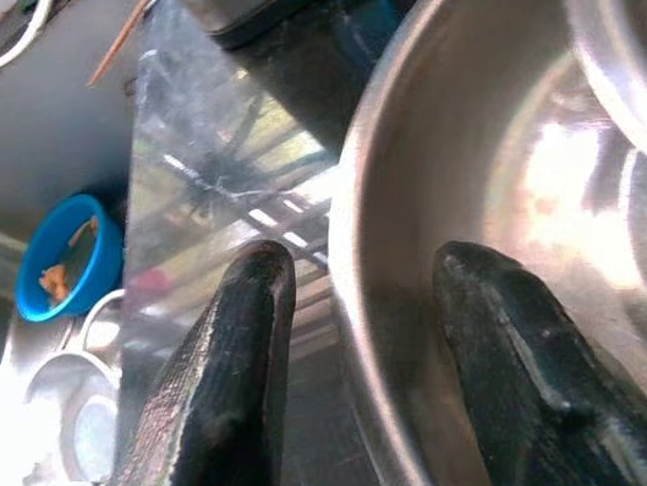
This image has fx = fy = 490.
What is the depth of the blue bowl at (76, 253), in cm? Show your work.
Actual span ≈ 15.9 cm
Edge pixels: (18, 306), (113, 221)
Span in pixels = √((113 − 18)² + (306 − 221)²) = 127 px
Depth = focal length × actual span ÷ span in pixels = 490 × 15.9 ÷ 127 = 61.3 cm
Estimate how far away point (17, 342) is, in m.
0.626
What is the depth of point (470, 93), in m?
0.131
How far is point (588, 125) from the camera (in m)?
0.123
